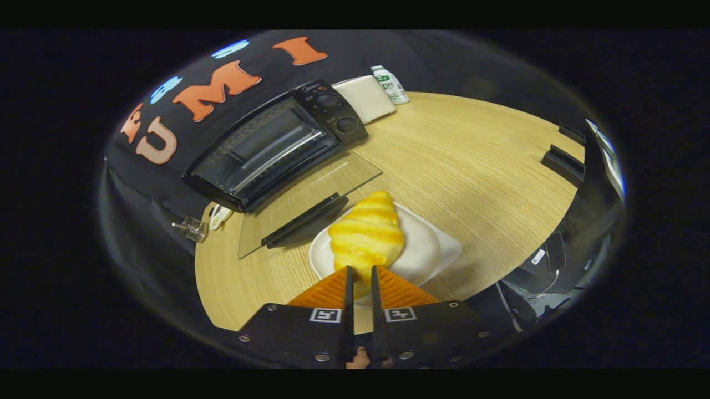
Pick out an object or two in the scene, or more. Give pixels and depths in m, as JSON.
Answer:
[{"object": "plate", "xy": [432, 250], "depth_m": 0.154}]

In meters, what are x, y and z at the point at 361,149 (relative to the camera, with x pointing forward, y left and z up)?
(0.329, -0.003, 0.124)

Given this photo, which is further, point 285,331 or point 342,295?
point 342,295

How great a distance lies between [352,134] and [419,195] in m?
0.195

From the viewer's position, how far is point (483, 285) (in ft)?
0.395

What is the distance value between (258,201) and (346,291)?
320 millimetres

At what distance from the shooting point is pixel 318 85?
22.9 centimetres

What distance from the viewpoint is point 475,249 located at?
0.145 metres

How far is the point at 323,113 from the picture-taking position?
0.266 meters

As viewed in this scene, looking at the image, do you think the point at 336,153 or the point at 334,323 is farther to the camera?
the point at 336,153

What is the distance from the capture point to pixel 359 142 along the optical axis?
0.350m

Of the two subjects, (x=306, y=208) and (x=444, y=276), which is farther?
(x=306, y=208)

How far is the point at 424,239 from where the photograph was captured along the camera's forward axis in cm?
16.0

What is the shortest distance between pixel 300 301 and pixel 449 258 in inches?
5.29

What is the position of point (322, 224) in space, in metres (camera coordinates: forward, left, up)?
(0.236, 0.050, -0.026)

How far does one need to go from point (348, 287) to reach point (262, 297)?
7.83 inches

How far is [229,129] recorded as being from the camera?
219 mm

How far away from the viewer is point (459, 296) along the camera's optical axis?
0.410 ft
